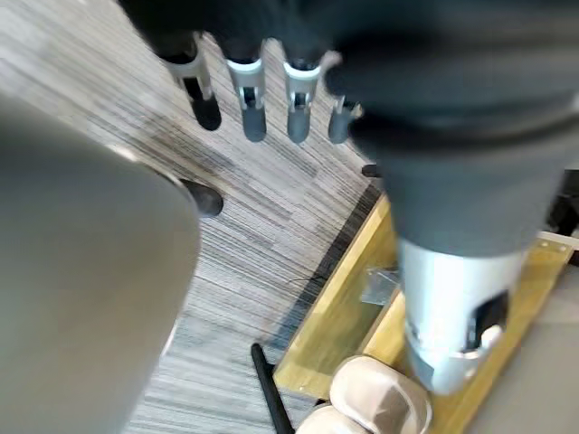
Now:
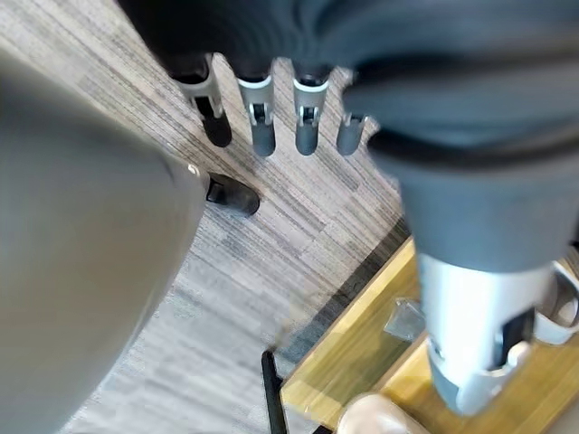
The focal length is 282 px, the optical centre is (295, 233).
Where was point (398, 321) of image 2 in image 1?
[372, 290]
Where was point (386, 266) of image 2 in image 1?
[354, 242]
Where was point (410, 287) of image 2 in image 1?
[377, 258]
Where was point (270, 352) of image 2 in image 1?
[258, 343]
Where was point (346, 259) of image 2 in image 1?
[316, 242]
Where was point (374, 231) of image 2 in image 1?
[339, 211]
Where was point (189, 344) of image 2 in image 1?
[176, 352]
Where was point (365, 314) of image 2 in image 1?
[341, 289]
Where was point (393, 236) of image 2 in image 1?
[357, 213]
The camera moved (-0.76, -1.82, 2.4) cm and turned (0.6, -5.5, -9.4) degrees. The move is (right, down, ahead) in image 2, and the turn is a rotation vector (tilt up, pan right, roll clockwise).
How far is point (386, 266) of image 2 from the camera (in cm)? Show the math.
In image 1: (354, 242)
Lens distortion: small
With the camera's turn undone = (354, 242) rotated by (-0.6, 5.5, 9.4) degrees = (380, 257)
Disparity in y = 257 − 266 = -9 px, too small to triangulate
Depth ≈ 63.1 cm
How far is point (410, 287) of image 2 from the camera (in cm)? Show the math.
In image 1: (377, 258)
Lens distortion: small
With the camera's turn undone = (377, 258) rotated by (-0.6, 5.5, 9.4) degrees = (402, 278)
Disparity in y = 278 − 287 = -9 px, too small to triangulate
Depth ≈ 64.7 cm
